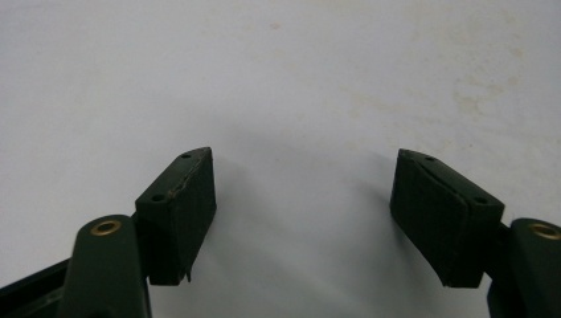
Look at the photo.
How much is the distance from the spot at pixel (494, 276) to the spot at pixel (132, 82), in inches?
About 6.0 inches.
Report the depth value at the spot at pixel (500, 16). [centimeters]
About 16.6 centimeters.
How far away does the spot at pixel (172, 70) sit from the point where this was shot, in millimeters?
About 141 millimeters.
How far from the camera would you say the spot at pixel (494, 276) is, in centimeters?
About 6.3 centimeters.
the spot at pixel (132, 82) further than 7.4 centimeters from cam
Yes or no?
Yes.
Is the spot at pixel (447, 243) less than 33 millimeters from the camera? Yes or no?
No.
